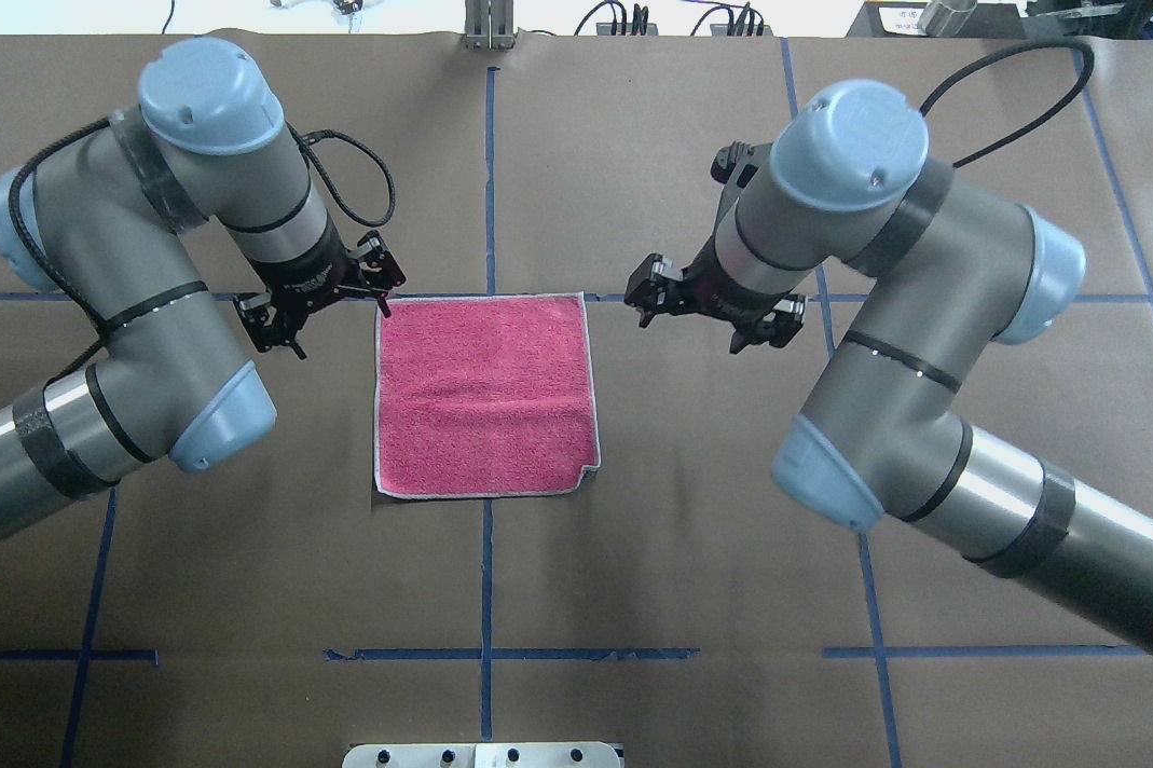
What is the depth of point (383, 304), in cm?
73.4
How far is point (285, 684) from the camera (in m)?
0.742
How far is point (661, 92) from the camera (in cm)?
101.3
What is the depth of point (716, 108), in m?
0.997
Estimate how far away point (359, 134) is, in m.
0.983
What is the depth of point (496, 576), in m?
0.784
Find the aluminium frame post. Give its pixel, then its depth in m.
(488, 24), 0.989 m
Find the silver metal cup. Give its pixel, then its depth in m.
(941, 18), 1.077 m
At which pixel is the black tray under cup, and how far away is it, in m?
(876, 19), 1.101 m
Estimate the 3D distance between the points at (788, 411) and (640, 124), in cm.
42.0
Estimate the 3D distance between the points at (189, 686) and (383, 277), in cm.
44.3
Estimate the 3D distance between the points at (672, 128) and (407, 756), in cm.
80.1
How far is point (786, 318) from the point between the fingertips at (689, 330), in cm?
11.2
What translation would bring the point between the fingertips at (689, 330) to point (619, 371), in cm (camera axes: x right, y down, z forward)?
-5.0, 3.8, 12.4
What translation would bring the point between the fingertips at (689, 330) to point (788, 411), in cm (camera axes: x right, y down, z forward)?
13.9, 8.3, 11.1
